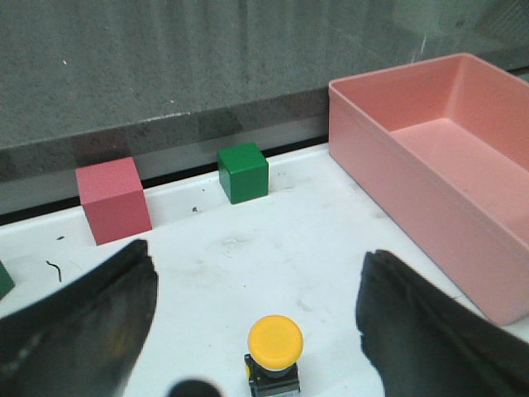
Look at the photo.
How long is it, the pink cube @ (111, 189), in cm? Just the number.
8.3
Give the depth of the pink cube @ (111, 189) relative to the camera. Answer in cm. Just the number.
41.2
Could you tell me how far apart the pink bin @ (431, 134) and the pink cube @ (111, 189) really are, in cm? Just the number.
45.3
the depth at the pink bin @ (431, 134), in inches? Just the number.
23.8
